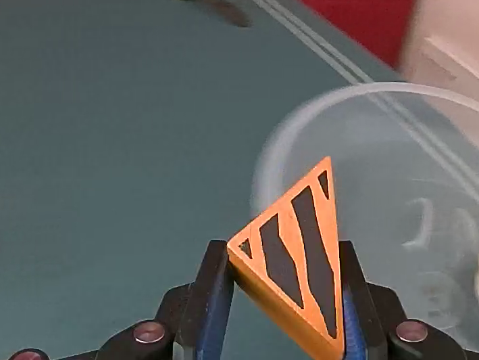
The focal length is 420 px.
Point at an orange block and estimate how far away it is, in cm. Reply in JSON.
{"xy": [284, 256], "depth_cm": 10.2}
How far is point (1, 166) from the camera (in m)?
0.237
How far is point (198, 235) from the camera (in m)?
0.225
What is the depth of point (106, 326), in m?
0.176
